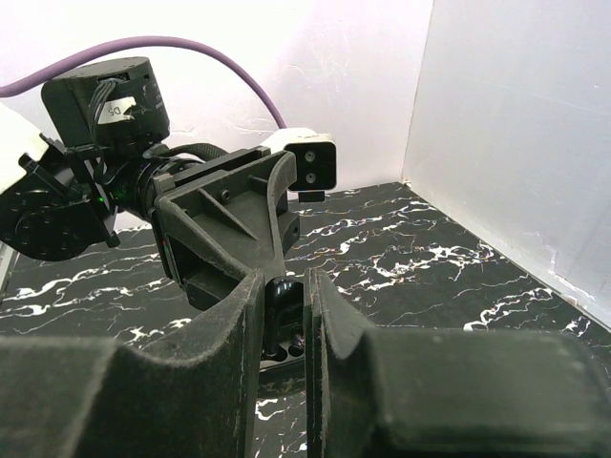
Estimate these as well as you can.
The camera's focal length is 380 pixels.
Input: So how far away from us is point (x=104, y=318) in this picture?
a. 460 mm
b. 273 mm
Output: a
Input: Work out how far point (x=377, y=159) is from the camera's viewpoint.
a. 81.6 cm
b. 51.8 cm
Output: a
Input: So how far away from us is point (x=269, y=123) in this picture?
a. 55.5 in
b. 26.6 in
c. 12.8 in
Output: b
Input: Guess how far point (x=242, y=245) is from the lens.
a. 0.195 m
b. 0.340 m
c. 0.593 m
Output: a
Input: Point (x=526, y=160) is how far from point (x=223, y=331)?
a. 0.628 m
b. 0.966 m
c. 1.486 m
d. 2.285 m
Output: a
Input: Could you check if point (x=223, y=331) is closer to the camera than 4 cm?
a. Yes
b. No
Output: b
